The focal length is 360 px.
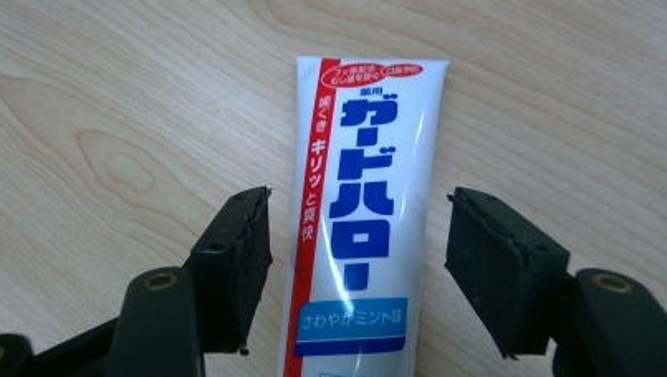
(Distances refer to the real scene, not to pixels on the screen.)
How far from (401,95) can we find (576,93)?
7.7 cm

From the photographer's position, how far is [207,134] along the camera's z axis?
0.499 feet

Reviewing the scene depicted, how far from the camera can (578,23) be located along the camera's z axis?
15.5 cm

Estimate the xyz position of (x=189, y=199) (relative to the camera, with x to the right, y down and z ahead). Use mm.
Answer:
(-59, 4, 146)

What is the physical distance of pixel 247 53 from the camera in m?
0.161

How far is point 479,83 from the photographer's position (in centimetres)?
15.1

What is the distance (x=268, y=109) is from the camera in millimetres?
153

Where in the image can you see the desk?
[103, 100]

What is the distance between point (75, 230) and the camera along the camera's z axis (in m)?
0.145

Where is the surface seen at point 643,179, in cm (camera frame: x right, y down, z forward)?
(11.8, -0.3, 13.8)

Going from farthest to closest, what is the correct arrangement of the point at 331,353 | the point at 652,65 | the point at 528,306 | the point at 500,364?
the point at 652,65 > the point at 500,364 > the point at 331,353 > the point at 528,306

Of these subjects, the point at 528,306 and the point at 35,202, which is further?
the point at 35,202

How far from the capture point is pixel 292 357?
0.327 ft

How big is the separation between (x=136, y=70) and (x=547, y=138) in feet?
0.587

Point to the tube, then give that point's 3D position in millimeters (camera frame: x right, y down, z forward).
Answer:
(359, 215), at (8, 8, 110)

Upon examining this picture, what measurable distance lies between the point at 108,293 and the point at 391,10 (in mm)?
168

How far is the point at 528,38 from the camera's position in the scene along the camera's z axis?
0.155m

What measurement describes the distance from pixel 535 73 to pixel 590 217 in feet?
0.204

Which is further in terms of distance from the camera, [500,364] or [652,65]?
[652,65]
